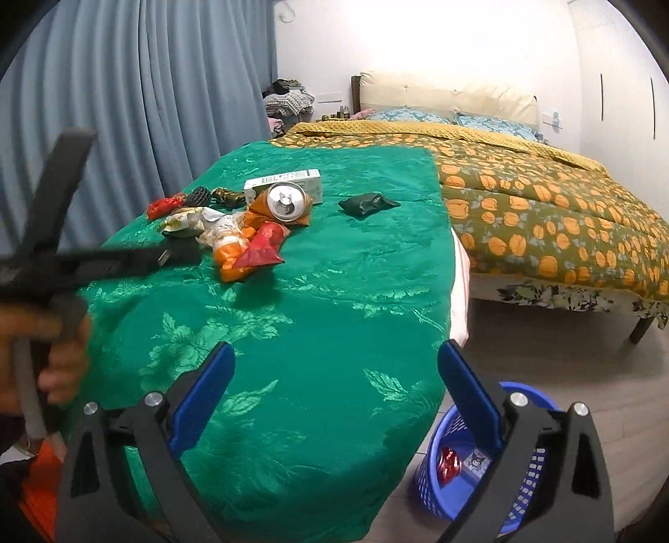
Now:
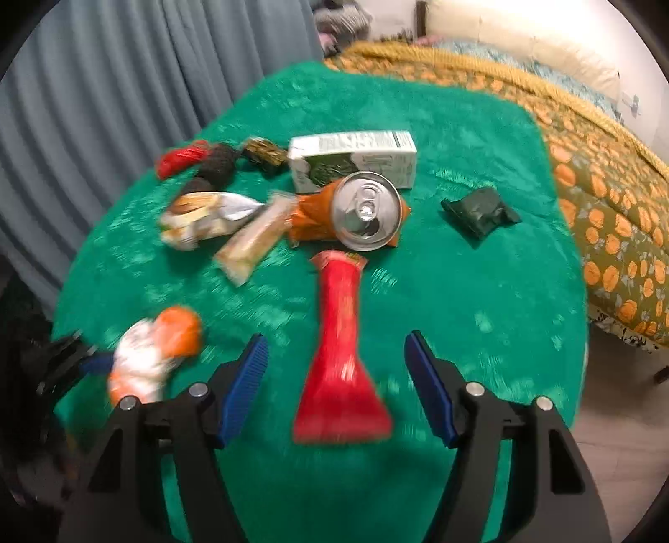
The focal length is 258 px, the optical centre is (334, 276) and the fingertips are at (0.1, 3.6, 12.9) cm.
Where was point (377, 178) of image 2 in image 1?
[292, 185]
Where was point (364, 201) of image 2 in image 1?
[285, 195]
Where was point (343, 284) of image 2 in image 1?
[272, 229]
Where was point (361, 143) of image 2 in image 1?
[286, 177]
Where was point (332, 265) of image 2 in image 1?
[266, 224]
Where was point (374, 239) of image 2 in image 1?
[292, 216]
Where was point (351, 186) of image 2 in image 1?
[276, 189]
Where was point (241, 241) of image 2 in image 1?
[215, 227]
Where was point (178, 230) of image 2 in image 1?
[177, 219]
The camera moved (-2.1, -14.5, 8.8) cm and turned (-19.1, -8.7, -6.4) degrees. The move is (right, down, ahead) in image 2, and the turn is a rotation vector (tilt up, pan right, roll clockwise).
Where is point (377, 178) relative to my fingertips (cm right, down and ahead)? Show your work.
Same point in image 1: (292, 185)
Lens distortion: small
With the camera's turn undone = (292, 185) rotated by (19.1, 8.7, 6.4) degrees = (345, 70)
Parallax in y = 70 - 178 = -108 px
Pixels from centre = 70 - 276 = -206 px
Depth = (focal length * move down - pixels from centre * move ahead) / parallax = (258 * (-14.5) - (-206) * 8.8) / (-108) = (-3741 - (-1812.8)) / (-108) = -1928.2 / (-108) = 17.9 cm
Right of the camera ~ 3.2 cm
Down from the camera ~ -7.2 cm
Offset = (right, down, depth) - fingertips = (3.2, -7.2, 17.9) - (0.1, 3.6, 12.9) = (3.1, -10.8, 5.0) cm
If I closed now, would that point be between the fingertips? no
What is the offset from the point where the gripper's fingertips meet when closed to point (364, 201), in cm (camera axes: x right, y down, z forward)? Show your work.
Same point in image 1: (285, 195)
Lens distortion: small
With the camera's turn undone = (285, 195) rotated by (19.1, 8.7, 6.4) degrees = (336, 83)
Parallax in y = 83 - 201 = -118 px
Pixels from centre = 83 - 276 = -193 px
Depth = (focal length * move down - pixels from centre * move ahead) / parallax = (258 * (-14.5) - (-193) * 8.8) / (-118) = (-3741 - (-1698.4)) / (-118) = -2042.6 / (-118) = 17.3 cm
Right of the camera ~ 2.1 cm
Down from the camera ~ -5.2 cm
Offset = (right, down, depth) - fingertips = (2.1, -5.2, 17.3) - (0.1, 3.6, 12.9) = (2.0, -8.8, 4.4) cm
If I closed now, would that point be between the fingertips? no
